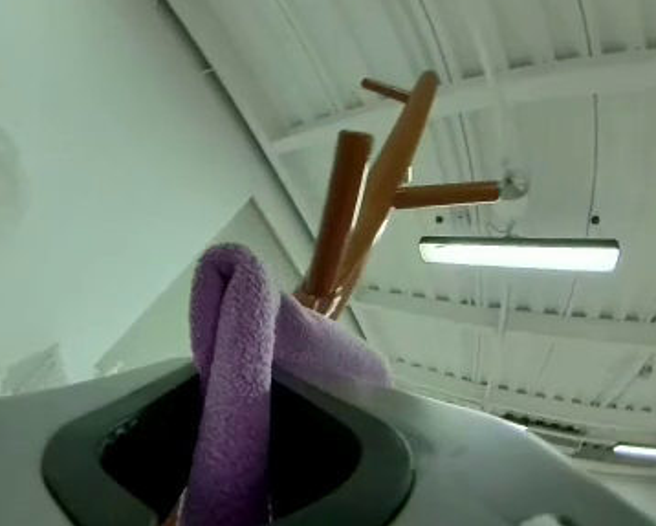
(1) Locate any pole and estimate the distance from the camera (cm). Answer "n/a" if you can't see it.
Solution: (343,213), 14.3 centimeters
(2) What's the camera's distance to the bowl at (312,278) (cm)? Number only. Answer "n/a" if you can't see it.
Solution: n/a
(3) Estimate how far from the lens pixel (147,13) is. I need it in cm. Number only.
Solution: 107.0
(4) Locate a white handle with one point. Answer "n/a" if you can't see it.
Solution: n/a
